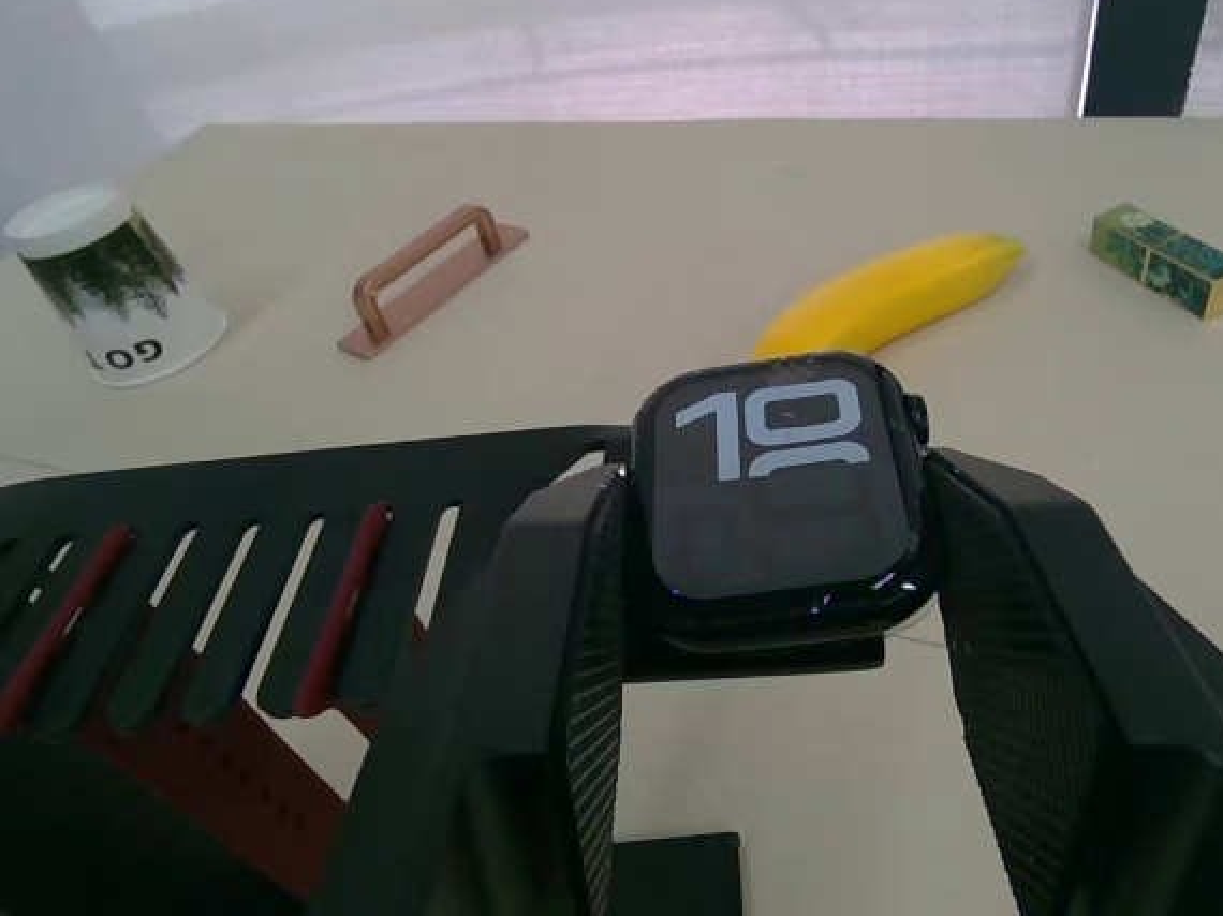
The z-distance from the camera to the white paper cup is 44 centimetres.
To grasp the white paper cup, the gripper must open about 6 centimetres.
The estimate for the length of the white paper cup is 11 centimetres.
